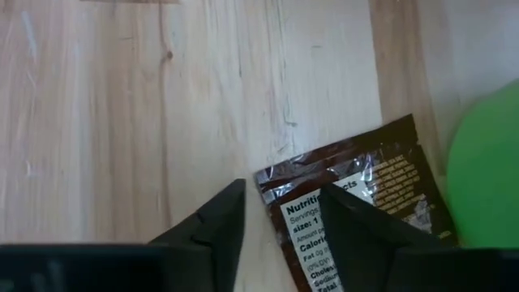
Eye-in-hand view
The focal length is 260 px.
camera to the brown packet at x=374, y=163 distance pls -> 4.5 inches
Find the gripper displacement, left-right and up-down in the camera view, that aligns it with the brown packet at x=374, y=163. -> Right: 1.5 inches, then up: 0.4 inches
